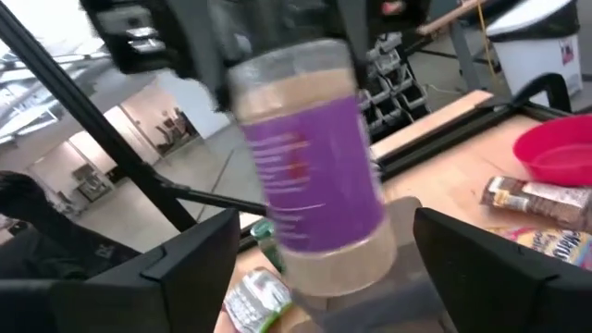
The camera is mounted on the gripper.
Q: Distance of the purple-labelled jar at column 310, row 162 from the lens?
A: approx. 0.10m
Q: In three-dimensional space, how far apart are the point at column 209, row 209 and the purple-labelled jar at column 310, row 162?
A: approx. 3.44m
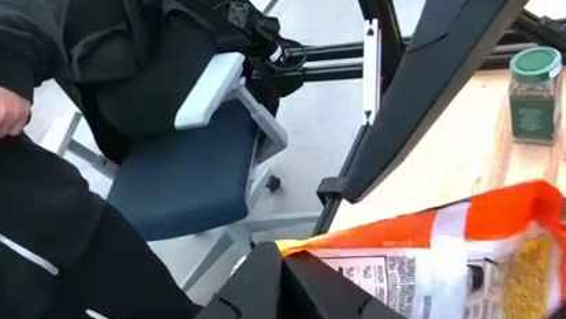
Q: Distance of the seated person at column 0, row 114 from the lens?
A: approx. 0.52m
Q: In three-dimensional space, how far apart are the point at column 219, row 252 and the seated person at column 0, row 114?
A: approx. 1.20m
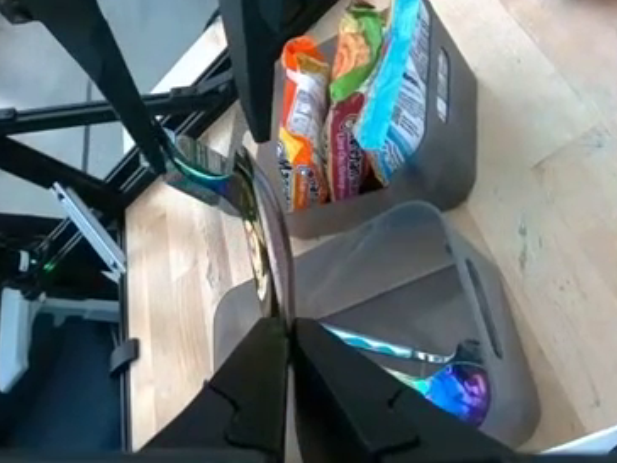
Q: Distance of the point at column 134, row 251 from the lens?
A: approx. 0.71m
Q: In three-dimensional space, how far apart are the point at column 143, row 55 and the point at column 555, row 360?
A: approx. 3.13m
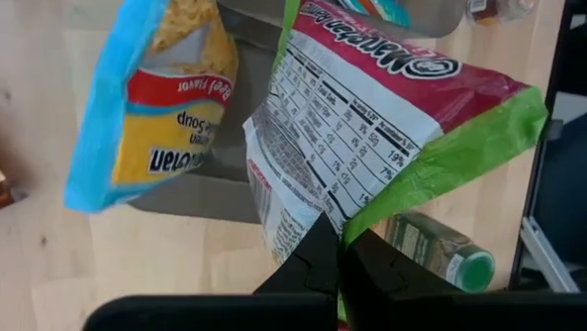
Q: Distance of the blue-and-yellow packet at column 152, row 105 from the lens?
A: approx. 0.15m
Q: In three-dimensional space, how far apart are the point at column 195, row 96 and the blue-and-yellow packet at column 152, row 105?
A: approx. 0.03m
